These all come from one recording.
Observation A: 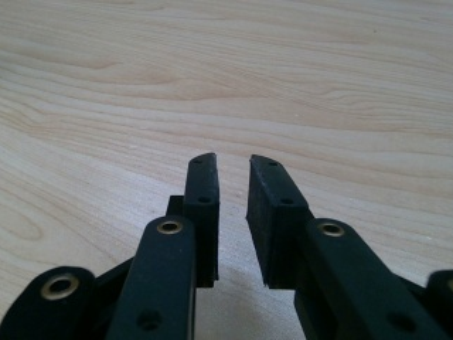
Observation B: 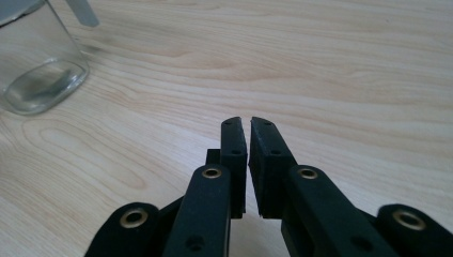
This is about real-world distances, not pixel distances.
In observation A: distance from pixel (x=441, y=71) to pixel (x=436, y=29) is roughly 6.7 cm
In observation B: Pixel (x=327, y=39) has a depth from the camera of 23.2 cm.
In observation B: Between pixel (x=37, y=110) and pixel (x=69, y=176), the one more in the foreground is pixel (x=69, y=176).
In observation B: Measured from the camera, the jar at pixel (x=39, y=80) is 20.5 cm away.
